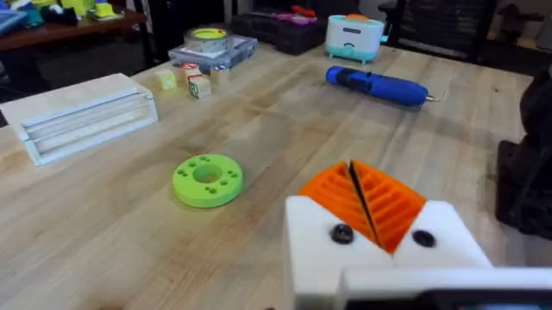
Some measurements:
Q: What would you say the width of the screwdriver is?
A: About 1.7 inches.
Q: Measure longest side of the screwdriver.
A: About 9.0 inches.
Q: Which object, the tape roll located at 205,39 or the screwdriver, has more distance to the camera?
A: The tape roll.
